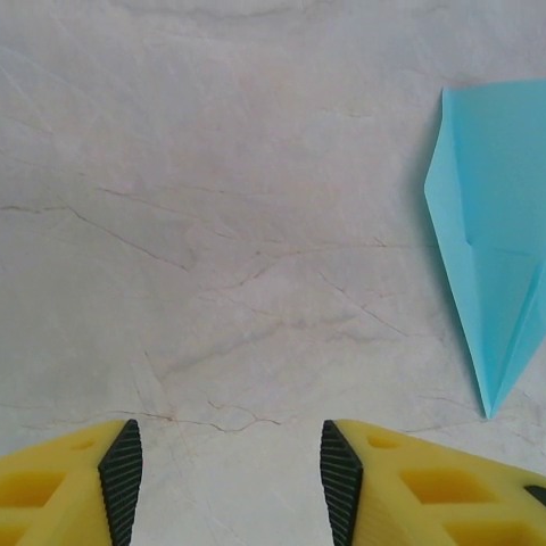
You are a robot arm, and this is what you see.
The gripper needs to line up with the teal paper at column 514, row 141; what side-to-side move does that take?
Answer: 16.9 cm to the right
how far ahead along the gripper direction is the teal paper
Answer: roughly 19.9 cm
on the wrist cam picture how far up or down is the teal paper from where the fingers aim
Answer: 2.9 cm up
